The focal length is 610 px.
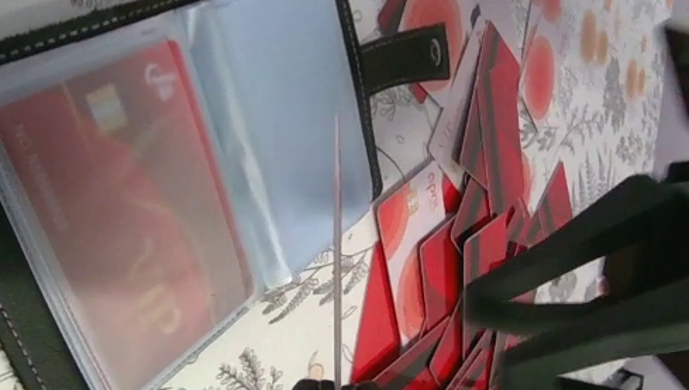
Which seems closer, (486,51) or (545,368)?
(545,368)

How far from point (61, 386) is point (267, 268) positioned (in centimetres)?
7.1

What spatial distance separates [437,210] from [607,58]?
30.5cm

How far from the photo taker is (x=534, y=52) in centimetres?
38.8

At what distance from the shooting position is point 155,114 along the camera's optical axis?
0.532 feet

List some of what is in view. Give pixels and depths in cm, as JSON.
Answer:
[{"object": "open wallet", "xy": [285, 110], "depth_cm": 20.1}, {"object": "stored card", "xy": [130, 209], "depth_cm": 16.0}]

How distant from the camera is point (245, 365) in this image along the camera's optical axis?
0.215m

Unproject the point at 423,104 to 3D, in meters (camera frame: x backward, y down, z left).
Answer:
(-0.293, -0.043, -0.037)

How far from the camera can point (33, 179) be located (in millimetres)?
139

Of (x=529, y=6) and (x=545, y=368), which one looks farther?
(x=529, y=6)

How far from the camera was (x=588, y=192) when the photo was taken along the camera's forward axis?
521 millimetres

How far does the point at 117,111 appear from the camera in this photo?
15.3 centimetres

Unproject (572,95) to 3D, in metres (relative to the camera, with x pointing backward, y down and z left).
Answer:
(-0.461, -0.075, -0.171)

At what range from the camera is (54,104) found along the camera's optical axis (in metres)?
0.141

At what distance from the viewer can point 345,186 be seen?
0.238 m

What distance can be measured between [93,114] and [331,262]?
0.124 m

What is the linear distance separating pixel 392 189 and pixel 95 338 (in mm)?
155

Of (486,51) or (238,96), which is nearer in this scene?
(238,96)
